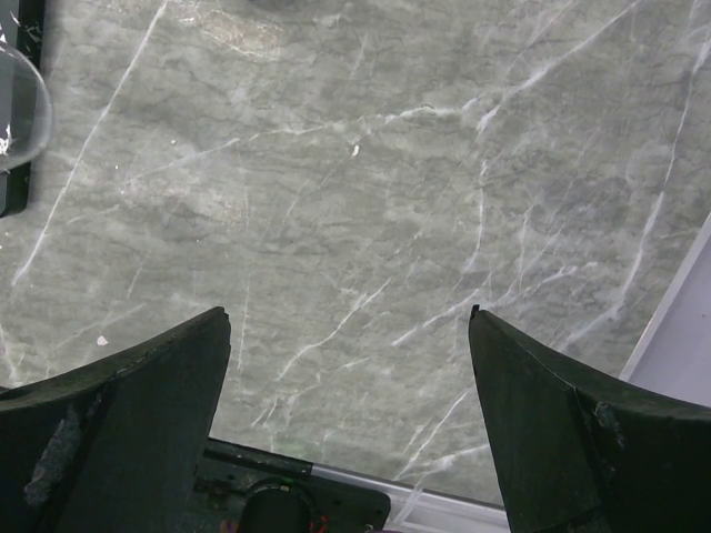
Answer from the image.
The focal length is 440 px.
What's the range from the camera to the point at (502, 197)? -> 31.6 cm
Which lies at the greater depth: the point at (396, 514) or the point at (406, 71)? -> the point at (396, 514)
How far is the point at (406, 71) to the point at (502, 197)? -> 11.1 cm
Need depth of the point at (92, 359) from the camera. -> 37.1 cm
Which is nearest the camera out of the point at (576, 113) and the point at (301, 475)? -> the point at (576, 113)
